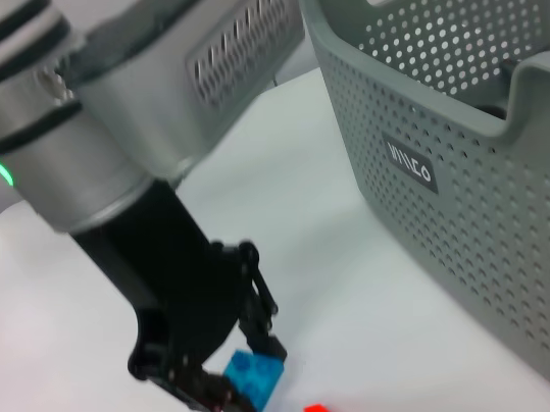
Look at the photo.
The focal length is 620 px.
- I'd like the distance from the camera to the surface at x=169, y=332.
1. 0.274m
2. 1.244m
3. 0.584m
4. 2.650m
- 1.
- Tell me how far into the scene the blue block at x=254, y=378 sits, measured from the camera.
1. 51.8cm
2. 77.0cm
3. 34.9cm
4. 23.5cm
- 3.
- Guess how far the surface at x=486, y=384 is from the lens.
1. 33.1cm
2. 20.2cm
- 1.
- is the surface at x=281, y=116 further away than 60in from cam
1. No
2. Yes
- 1.
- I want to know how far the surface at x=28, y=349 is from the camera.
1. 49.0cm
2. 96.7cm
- 1.
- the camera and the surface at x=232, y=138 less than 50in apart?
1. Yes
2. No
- 1.
